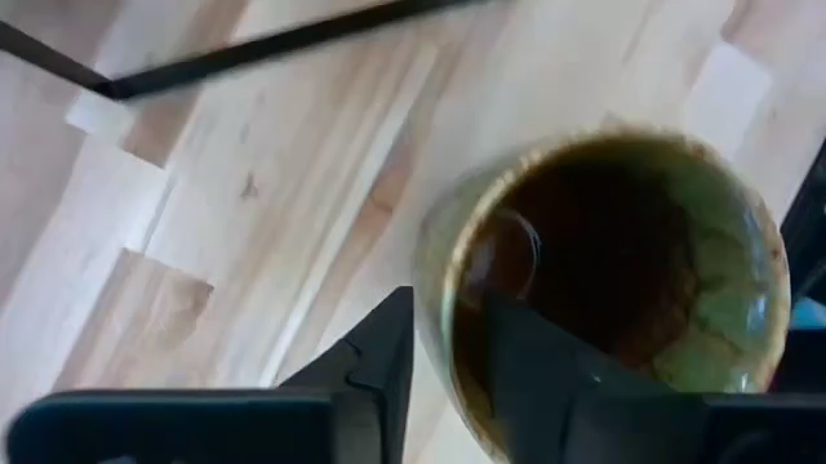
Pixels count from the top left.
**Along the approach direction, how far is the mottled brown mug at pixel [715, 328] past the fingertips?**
Roughly 1.0 cm ahead of the tips.

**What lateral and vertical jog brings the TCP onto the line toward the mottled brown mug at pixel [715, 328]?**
7.9 cm right and 1.2 cm down should do it.

